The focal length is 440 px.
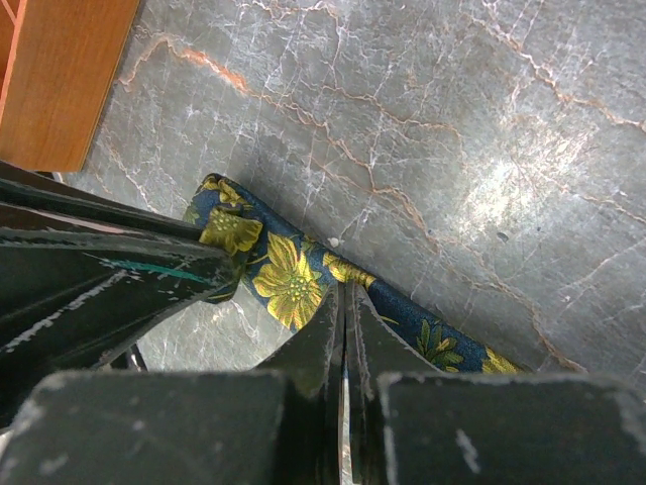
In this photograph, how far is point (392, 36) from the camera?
0.141 metres

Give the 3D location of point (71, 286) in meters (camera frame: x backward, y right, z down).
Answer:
(-0.127, -0.071, 0.012)

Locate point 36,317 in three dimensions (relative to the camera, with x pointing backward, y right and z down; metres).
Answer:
(-0.124, -0.078, 0.021)

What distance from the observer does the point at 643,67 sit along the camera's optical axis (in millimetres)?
97

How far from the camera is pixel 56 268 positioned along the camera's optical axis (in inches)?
4.80

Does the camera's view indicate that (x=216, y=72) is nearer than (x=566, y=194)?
No

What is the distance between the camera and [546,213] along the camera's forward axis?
4.48 inches

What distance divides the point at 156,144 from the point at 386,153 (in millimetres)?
146

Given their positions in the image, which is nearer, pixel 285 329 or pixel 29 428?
pixel 29 428

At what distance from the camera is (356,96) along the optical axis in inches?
5.99

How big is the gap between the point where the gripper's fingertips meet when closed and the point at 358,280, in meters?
0.006

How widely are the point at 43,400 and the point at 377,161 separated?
12.7 cm

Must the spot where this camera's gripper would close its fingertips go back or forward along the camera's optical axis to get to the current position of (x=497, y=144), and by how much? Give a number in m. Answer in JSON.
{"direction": "back", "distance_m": 0.028}

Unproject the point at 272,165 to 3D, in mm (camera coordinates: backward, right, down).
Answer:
(-182, -21, -32)

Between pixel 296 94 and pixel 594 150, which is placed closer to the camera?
pixel 594 150

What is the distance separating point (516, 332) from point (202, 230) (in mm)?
110

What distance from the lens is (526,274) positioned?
0.118m

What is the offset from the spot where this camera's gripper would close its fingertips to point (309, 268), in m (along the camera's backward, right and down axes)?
(-0.010, -0.013, -0.008)

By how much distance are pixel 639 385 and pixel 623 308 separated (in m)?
0.019

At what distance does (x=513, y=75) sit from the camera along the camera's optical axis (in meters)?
0.117

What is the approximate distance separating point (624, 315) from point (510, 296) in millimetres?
28

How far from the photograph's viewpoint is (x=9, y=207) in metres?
0.112

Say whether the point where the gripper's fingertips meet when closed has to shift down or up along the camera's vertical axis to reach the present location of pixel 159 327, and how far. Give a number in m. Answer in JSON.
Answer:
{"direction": "down", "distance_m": 0.031}

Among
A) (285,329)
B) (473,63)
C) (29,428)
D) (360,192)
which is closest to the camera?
(29,428)

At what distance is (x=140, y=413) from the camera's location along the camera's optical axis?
33 mm

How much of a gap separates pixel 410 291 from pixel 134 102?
0.647ft

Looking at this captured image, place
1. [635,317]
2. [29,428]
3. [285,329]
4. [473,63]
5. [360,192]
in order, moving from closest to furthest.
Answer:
[29,428], [635,317], [473,63], [360,192], [285,329]
